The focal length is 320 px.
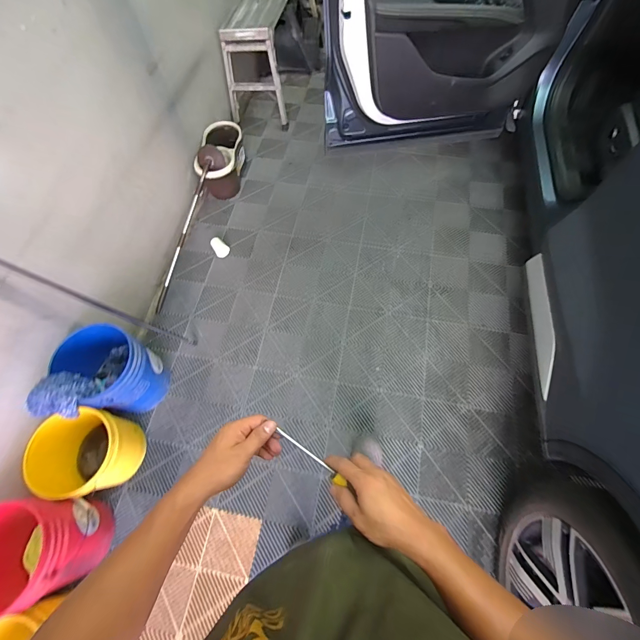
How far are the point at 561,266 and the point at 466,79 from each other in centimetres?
91.7

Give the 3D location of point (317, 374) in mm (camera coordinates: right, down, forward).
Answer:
(-11, 261, 1531)

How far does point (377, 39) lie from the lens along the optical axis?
120.2 cm

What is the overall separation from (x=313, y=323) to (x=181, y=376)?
2.294ft

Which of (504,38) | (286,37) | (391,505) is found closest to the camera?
(391,505)

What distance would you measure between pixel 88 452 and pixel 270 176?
5.950 feet

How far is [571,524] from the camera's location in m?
0.882

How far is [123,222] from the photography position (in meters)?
1.434

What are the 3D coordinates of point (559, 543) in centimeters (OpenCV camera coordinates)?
(69.5, 64.9, 92.0)

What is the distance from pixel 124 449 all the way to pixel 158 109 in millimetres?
1563

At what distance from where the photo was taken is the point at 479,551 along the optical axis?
1.235 meters

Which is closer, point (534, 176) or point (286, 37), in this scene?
point (534, 176)

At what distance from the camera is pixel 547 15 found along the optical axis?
1.239m

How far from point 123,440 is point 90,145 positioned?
3.769 ft

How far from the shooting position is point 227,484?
402 millimetres

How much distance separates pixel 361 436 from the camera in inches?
55.43

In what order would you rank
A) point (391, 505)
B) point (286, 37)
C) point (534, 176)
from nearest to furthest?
point (391, 505), point (534, 176), point (286, 37)

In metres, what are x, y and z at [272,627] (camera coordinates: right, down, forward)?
(-0.044, 0.283, 0.291)

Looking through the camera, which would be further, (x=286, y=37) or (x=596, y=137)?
(x=286, y=37)

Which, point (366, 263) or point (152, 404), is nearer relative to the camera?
point (152, 404)

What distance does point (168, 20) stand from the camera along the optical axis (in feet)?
4.921

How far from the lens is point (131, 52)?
52.63 inches

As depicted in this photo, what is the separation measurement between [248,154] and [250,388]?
159.3 cm
